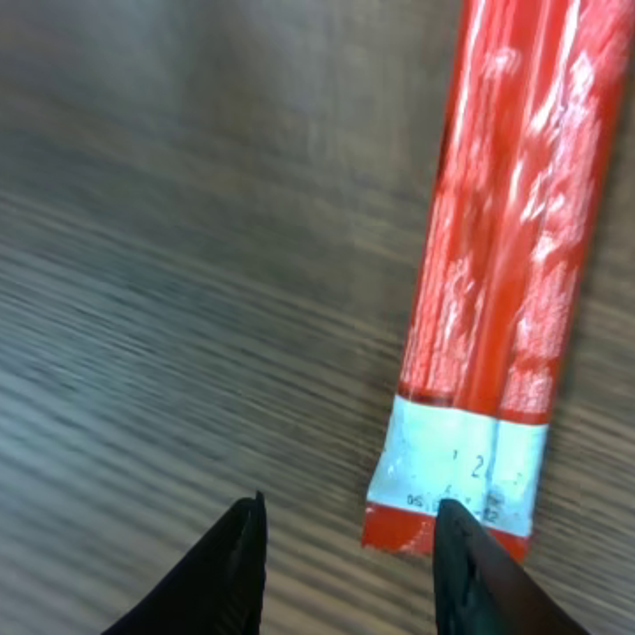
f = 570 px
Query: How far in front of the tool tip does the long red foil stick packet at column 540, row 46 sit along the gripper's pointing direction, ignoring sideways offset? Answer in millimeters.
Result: about 35 millimeters
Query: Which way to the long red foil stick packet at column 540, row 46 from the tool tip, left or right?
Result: right
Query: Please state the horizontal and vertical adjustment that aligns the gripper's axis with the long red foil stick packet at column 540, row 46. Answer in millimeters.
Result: right by 32 millimeters; up by 73 millimeters
